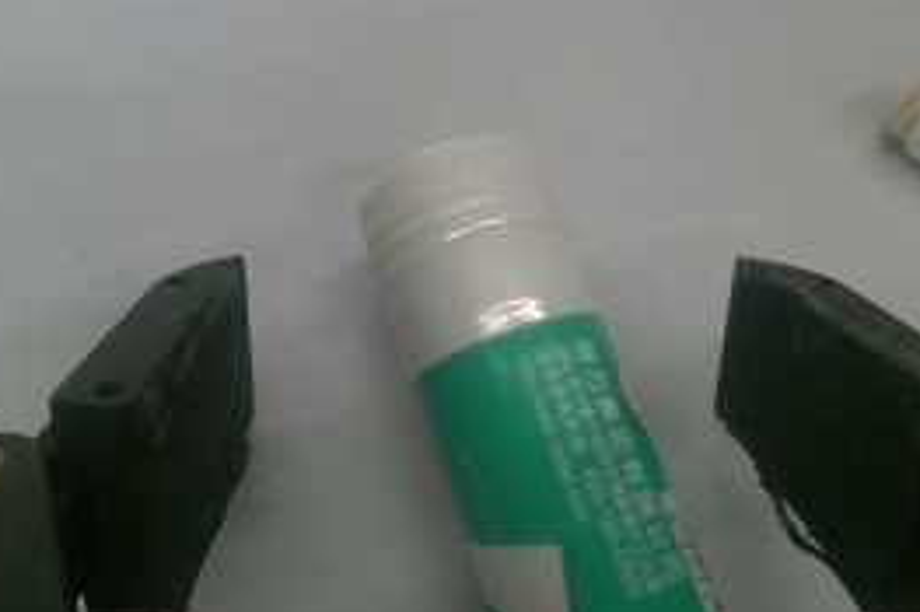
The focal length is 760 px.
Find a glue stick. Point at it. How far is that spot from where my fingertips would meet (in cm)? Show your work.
Where the fingertips would meet: pixel (476, 311), depth ≈ 11.2 cm
Glue stick: pixel (596, 592), depth ≈ 7.7 cm
Ahead = object depth − fingertip depth = 7.7 − 11.2 = -3.5 cm
Right of the fingertips ≈ 0.9 cm
Down from the fingertips ≈ 2.8 cm
Total distance = √(ahead² + right² + down²) = √((-3.5)² + 0.9² + 2.8²) = 4.6 cm
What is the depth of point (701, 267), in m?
0.117
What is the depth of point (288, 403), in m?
0.107
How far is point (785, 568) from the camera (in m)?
0.101
